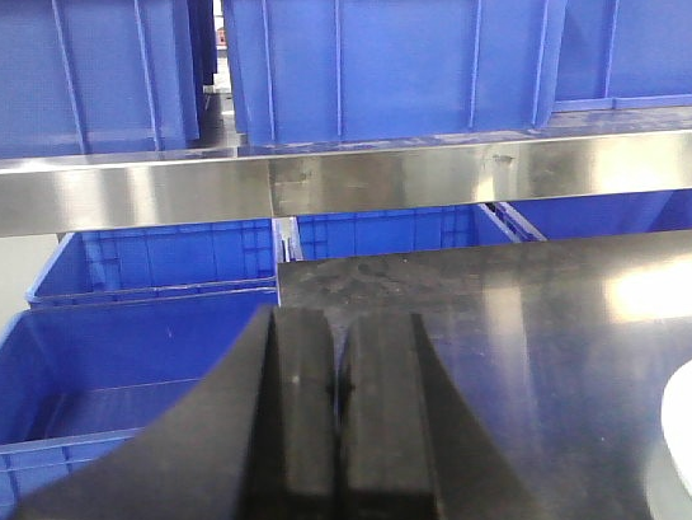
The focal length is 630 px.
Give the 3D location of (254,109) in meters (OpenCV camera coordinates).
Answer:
(-0.087, -0.143, 0.586)

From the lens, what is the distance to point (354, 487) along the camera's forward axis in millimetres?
76

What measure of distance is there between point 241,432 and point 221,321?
980 millimetres

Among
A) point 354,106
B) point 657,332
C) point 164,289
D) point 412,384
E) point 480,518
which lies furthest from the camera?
point 164,289

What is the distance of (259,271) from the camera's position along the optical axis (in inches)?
52.16

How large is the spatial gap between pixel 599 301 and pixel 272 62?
354 mm

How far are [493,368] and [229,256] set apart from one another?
36.32 inches

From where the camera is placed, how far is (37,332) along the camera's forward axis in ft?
3.261

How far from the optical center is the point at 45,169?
52.7 centimetres

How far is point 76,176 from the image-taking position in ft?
1.740

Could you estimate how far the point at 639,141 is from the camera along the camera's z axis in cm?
61.2

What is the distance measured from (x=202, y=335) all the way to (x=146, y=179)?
54.0cm

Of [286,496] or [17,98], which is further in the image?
[17,98]

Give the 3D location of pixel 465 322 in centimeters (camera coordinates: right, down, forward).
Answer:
(9.2, 4.8, 49.5)

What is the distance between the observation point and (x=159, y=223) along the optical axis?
556 mm

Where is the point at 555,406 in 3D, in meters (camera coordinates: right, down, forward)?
(0.132, 0.092, 0.413)

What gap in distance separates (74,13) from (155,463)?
1.788 ft

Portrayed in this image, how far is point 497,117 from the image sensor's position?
0.629m

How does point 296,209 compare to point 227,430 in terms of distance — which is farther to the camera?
point 296,209

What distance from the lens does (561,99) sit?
0.678 metres

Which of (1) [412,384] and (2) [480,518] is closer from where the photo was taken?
(2) [480,518]

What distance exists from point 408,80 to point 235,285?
55.1cm

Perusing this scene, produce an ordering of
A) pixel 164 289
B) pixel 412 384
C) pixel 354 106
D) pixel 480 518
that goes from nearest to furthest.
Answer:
pixel 480 518 → pixel 412 384 → pixel 354 106 → pixel 164 289
